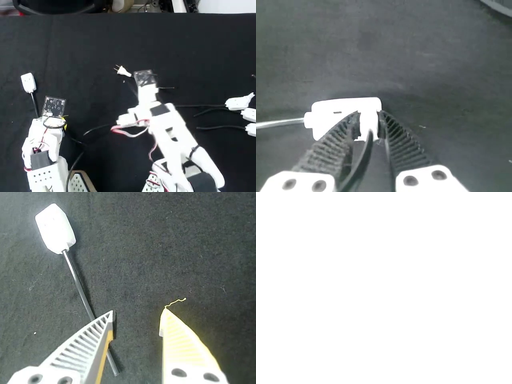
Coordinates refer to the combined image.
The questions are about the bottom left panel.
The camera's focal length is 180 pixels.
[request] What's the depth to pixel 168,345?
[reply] Its depth is about 9.4 centimeters.
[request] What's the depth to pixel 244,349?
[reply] Its depth is about 12.8 centimeters.
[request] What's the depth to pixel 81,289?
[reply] Its depth is about 18.0 centimeters.
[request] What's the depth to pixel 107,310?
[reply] Its depth is about 16.9 centimeters.
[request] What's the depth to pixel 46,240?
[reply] Its depth is about 19.3 centimeters.
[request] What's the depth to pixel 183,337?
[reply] Its depth is about 9.8 centimeters.
